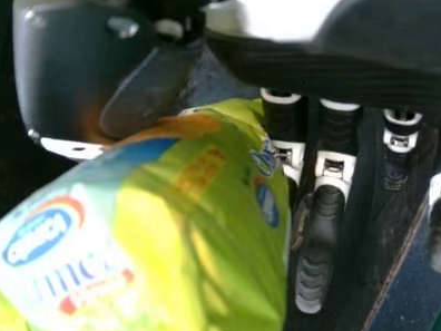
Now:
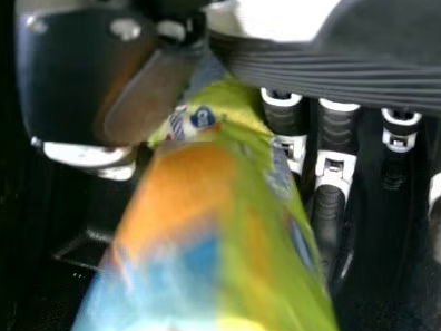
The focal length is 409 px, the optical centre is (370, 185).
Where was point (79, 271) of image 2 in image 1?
hidden
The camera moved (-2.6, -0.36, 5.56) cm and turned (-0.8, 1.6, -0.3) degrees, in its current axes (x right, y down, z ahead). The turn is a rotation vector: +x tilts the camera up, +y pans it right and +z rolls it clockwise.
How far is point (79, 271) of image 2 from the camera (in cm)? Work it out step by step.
Match in image 1: hidden, so can't triangulate
Depth by eye ~ 31.3 cm
